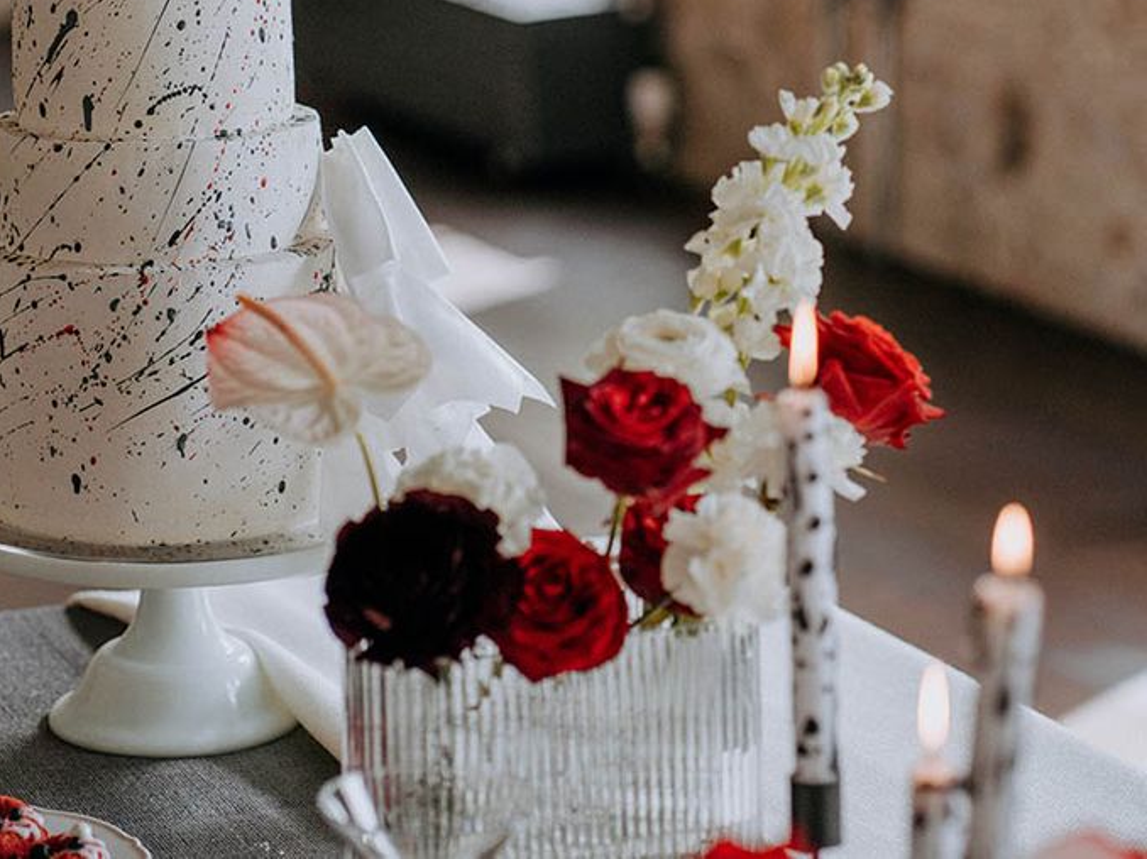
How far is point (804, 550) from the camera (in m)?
1.80
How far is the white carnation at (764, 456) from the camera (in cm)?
196.5
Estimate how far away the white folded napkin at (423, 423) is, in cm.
234.0
